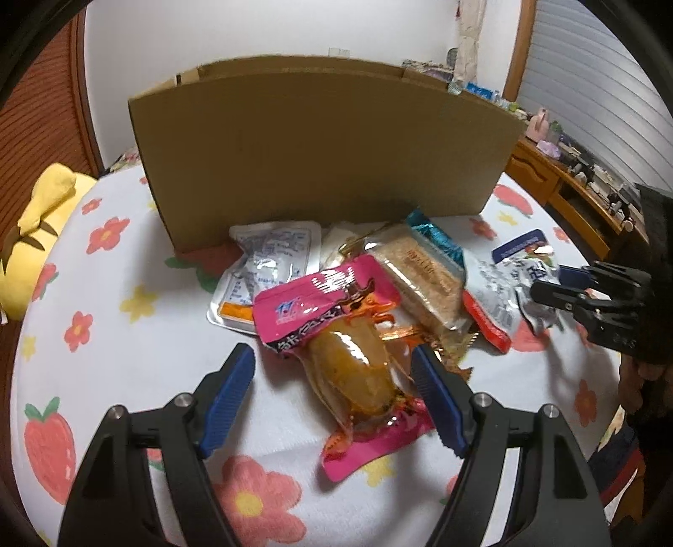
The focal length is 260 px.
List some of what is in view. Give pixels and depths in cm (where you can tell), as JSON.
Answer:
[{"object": "open cardboard box", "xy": [320, 147], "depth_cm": 14.7}, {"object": "clear biscuit packet", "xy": [425, 278]}, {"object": "white flat pouch", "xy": [269, 261], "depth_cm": 15.7}, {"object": "pink packet", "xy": [337, 337], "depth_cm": 11.4}, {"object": "yellow plush toy", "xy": [38, 236]}]

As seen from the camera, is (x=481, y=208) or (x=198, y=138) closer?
(x=198, y=138)

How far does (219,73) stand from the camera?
234 mm

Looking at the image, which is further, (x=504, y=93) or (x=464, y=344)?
(x=504, y=93)

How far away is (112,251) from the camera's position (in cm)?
17.1

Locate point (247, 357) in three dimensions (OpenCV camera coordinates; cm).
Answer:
(-3.9, 3.5, 10.7)

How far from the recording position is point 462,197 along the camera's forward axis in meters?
0.226

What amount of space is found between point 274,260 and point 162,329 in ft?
0.290

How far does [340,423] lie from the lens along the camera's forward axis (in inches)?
4.27

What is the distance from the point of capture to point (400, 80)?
0.117 m

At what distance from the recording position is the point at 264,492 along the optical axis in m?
0.091

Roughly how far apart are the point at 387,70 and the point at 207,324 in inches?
16.08

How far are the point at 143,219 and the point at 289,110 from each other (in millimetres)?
187

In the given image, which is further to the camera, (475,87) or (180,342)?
(475,87)

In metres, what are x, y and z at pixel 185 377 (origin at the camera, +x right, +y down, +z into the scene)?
(-0.085, 0.056, 0.122)

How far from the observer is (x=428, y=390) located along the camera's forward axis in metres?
0.092

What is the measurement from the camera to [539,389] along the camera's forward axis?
133mm

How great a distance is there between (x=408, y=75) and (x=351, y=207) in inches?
11.23
